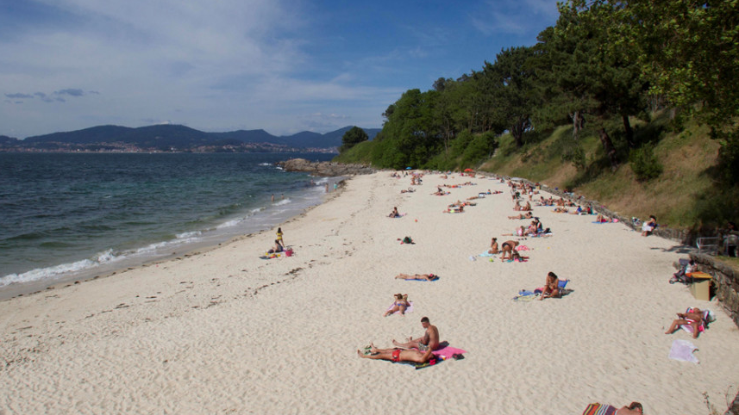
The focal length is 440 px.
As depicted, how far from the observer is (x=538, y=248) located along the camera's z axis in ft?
51.3

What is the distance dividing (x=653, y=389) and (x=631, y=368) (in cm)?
65

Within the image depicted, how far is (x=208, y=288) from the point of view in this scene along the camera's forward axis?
13009 mm

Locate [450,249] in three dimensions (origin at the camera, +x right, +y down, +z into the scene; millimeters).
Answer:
(2994, 1547, 16219)

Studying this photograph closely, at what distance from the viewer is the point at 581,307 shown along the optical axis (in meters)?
9.93

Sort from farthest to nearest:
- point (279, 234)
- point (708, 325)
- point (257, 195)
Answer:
1. point (257, 195)
2. point (279, 234)
3. point (708, 325)

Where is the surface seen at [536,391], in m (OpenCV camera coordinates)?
(2.56, 2.82, 6.71)

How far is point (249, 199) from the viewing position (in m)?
40.1

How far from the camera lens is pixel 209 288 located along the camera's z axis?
13001mm

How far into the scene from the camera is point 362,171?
70178 mm

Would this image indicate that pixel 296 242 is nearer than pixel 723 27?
No

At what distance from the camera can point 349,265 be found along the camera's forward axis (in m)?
14.7

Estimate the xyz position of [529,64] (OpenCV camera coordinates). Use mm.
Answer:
(13885, -12433, 37965)

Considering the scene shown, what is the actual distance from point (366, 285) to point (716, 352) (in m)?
7.77

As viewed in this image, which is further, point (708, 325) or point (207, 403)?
point (708, 325)

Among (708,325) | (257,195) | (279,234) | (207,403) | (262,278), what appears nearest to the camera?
(207,403)

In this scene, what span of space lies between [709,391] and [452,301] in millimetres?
5244

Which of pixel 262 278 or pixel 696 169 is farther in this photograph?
pixel 696 169

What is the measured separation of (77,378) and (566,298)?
407 inches

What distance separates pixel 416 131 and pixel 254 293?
5571 centimetres

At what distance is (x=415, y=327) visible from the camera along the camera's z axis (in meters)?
9.29

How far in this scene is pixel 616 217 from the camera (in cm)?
1951

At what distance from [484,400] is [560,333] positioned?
2.99 metres
